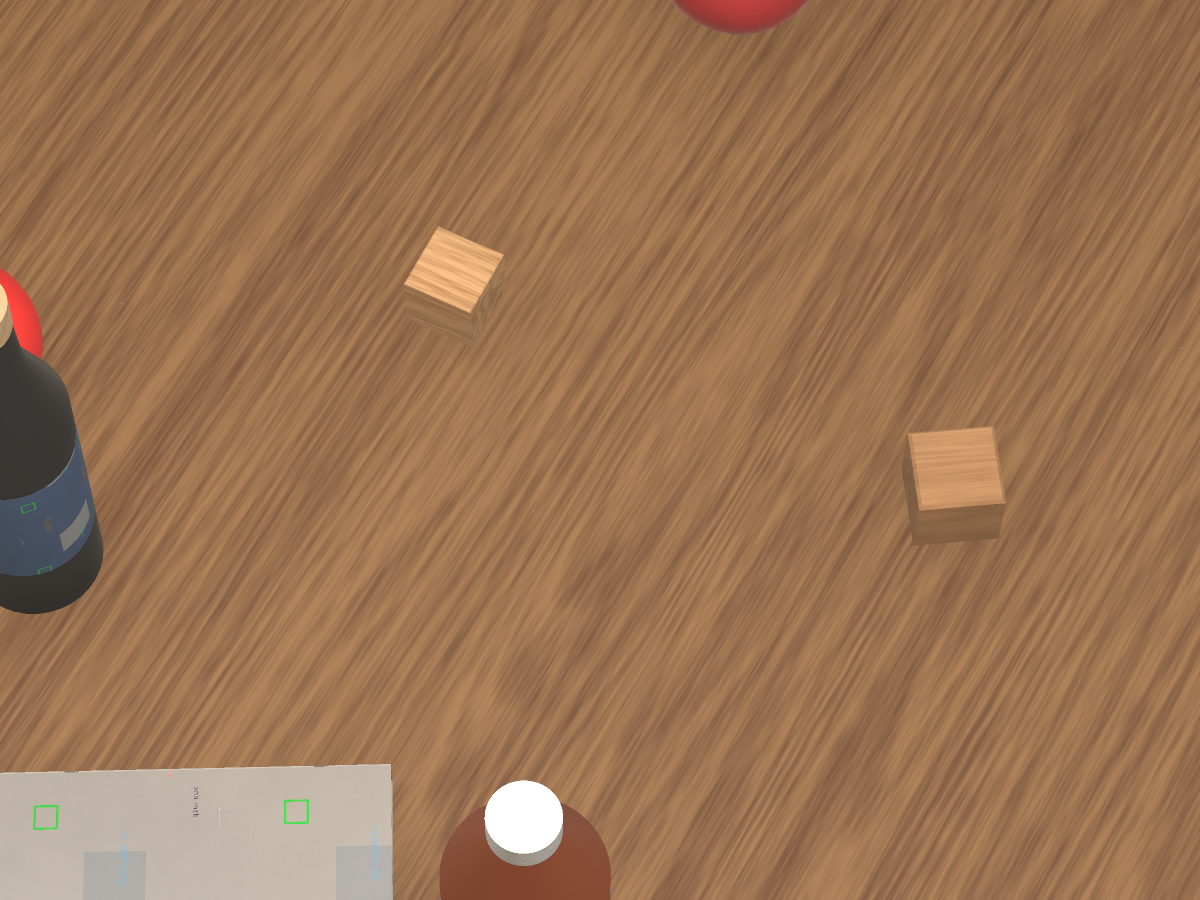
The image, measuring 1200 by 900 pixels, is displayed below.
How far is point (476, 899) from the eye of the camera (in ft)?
5.189

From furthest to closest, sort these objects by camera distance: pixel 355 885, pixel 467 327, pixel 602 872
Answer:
pixel 467 327 → pixel 355 885 → pixel 602 872

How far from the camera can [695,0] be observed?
6.263 feet

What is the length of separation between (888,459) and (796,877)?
0.208 metres

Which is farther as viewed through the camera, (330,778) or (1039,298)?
(1039,298)

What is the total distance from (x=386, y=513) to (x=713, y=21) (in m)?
0.288

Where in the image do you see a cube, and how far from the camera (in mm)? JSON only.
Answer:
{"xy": [454, 286], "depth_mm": 1850}

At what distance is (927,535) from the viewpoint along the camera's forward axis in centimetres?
182.0

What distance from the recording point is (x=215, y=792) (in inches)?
69.14

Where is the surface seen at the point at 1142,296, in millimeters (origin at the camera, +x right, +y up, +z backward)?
(253, 72, -1889)

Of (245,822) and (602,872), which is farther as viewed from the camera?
(245,822)

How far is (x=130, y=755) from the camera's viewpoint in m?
1.781

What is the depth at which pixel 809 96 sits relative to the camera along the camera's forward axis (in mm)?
1938

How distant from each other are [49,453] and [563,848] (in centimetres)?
29.1

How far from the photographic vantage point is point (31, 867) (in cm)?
174.0

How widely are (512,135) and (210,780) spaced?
14.20 inches

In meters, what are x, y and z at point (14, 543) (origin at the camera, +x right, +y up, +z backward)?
(-0.252, -0.040, -1.746)

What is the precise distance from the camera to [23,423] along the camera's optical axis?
1674 millimetres
